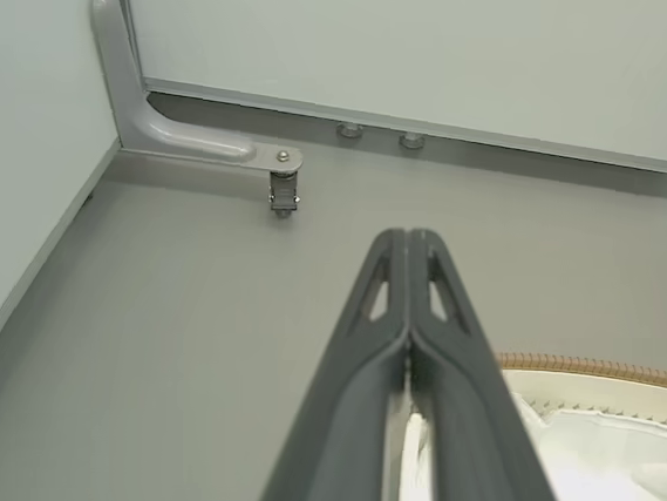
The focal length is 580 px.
[request] How far from the camera would you say the surface at <657, 460> is in mm?
[reply] roughly 463 millimeters
[request] From where the camera stands, is the surface at <61, 499> or the surface at <664, 339> closer?
[reply] the surface at <61, 499>
[request] What's the straight distance from the surface at <664, 339> over to the surface at <63, 76> in mm?
[reply] roughly 686 millimeters
[request] What distance is the surface at <130, 419> from the camera at in mm?
[reply] roughly 541 millimeters
[request] What's the distance from my viewpoint to the surface at <63, 76> in mm?
[reply] roughly 533 millimeters
[request] which of the surface at <220, 245> and the surface at <475, 160> does the camera see from farther away
[reply] the surface at <475, 160>
